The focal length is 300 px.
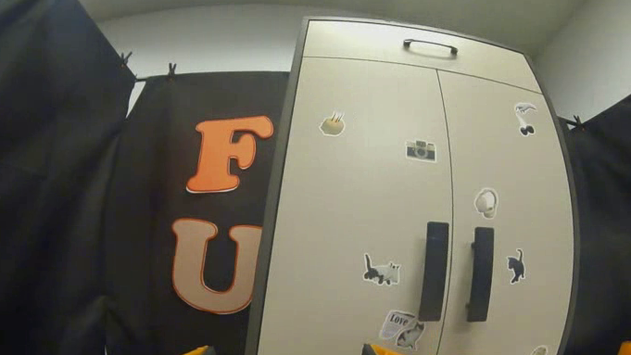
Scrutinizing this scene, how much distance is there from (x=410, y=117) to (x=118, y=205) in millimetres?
875

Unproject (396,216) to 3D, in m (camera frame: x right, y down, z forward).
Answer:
(0.109, 0.057, 0.384)

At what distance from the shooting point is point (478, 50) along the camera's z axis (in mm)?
515

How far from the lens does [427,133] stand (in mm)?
433

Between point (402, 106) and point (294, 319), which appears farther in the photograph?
point (402, 106)

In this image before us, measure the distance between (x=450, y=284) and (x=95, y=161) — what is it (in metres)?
0.968

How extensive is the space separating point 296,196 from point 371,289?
17.1 cm

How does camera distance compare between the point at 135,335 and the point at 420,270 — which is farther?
the point at 135,335

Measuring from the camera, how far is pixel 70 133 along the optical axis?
0.605 meters

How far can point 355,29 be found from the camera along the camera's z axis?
1.804 ft

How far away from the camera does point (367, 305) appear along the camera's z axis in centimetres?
34.2

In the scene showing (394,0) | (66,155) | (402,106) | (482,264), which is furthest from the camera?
(394,0)

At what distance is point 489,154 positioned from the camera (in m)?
0.416

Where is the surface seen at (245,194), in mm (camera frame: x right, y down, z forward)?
(-212, 55, 873)

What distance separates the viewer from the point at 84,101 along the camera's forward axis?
0.663 metres

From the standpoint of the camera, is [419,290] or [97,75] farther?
[97,75]

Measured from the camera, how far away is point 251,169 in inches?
35.59

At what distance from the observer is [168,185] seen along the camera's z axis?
0.876 metres

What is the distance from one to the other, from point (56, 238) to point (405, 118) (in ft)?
2.804

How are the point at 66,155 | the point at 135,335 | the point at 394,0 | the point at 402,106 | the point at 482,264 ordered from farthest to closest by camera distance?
the point at 394,0 > the point at 135,335 > the point at 66,155 > the point at 402,106 > the point at 482,264

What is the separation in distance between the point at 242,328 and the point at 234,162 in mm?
585

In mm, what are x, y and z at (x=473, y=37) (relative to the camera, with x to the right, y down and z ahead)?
(364, -371, 536)

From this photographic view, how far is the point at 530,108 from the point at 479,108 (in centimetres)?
12.9
